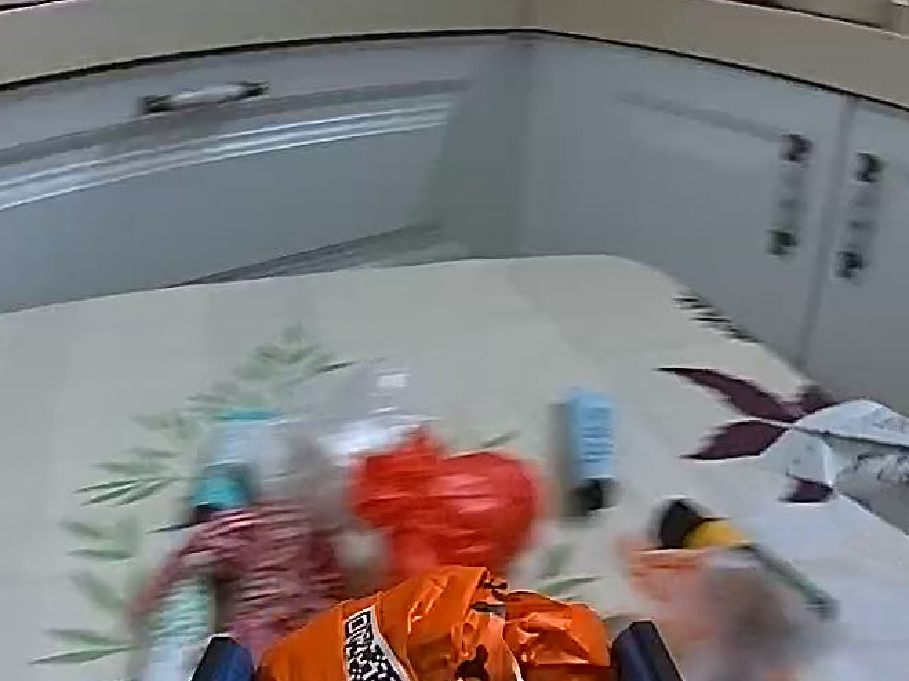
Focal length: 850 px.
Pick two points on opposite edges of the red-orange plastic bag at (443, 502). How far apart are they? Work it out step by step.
Real span ≈ 6.0 cm
Opposite edges: (349, 507), (538, 497)
Apparent span = sqrt((538 - 349)^2 + (507 - 497)^2) = 189 px
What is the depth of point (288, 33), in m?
0.71
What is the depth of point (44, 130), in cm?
62.4
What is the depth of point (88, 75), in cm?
62.3
